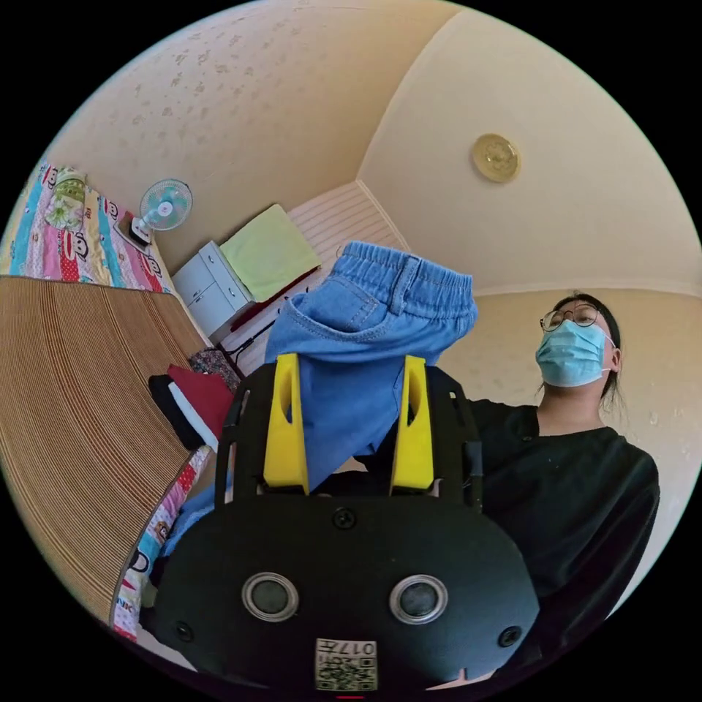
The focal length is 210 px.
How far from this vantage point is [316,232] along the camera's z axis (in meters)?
2.53

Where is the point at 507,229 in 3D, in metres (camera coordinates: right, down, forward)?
(1.535, -1.278, 1.485)

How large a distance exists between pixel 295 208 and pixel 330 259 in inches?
36.81

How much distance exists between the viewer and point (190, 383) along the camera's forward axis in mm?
652

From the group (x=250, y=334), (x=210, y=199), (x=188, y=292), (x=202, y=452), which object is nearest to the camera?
(x=202, y=452)

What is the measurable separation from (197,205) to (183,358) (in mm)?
1437

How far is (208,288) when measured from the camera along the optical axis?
6.044 feet

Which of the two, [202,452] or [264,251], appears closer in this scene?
[202,452]

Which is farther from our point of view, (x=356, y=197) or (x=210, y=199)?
(x=356, y=197)

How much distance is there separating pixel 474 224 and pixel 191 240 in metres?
3.03

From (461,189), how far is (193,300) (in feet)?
10.17

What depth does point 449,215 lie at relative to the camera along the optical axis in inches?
77.06

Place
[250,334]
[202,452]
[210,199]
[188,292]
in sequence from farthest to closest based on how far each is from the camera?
[250,334] > [188,292] > [210,199] > [202,452]

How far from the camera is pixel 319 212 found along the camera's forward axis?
248.2cm

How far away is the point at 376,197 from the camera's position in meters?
2.61

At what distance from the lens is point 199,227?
144.3 cm

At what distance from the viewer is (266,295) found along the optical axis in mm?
2241

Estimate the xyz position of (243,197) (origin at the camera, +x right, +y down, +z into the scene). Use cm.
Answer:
(-111.5, -160.1, 151.6)

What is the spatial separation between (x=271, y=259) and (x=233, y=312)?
2.486ft

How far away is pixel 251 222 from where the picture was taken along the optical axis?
194.5 cm

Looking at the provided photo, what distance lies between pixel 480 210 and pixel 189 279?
319.2 cm

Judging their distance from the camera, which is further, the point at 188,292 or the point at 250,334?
the point at 250,334

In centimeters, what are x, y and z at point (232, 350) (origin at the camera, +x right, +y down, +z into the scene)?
(-155.5, -9.3, 238.3)
